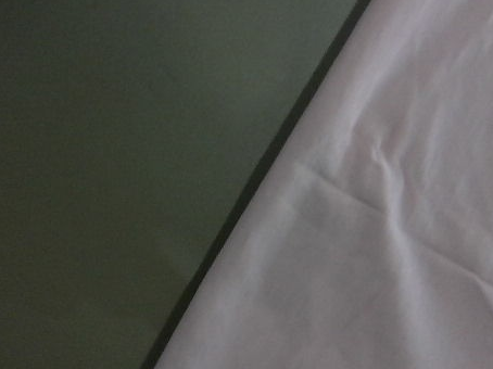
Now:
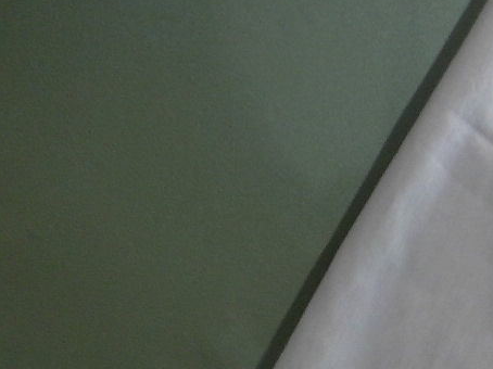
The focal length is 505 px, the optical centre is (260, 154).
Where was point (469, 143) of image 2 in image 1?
[314, 187]
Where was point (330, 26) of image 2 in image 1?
[195, 88]
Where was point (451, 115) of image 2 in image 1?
[297, 164]
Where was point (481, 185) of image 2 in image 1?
[324, 222]
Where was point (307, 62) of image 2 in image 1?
[175, 119]
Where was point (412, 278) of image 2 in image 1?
[265, 303]
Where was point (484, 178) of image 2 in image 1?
[327, 217]
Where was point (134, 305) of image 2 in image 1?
[17, 336]
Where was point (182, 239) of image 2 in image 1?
[62, 276]
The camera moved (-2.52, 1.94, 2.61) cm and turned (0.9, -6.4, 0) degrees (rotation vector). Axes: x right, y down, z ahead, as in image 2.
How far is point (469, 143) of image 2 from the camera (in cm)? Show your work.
Match in image 1: (314, 187)
Lens distortion: small
Corrected for the turn = (314, 187) rotated by (-0.9, 6.4, 0) degrees = (372, 196)
Parallax in x = 372 − 469 = -97 px
Pixels from centre = 372 − 260 = 112 px
Depth = (focal length × move right − pixels from centre × move ahead) / parallax = (505 × (-2.52) − 112 × 2.61) / (-97) = (-1272.6 − 292.32) / (-97) = -1564.92 / (-97) = 16.1 cm
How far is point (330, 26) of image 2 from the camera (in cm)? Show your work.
Match in image 1: (195, 88)
Lens distortion: small
Corrected for the turn = (195, 88) rotated by (-0.9, 6.4, 0) degrees = (252, 97)
Parallax in x = 252 − 330 = -78 px
Pixels from centre = 252 − 260 = -8 px
Depth = (focal length × move right − pixels from centre × move ahead) / parallax = (505 × (-2.52) − (-8) × 2.61) / (-78) = (-1272.6 − (-20.88)) / (-78) = -1251.72 / (-78) = 16.0 cm
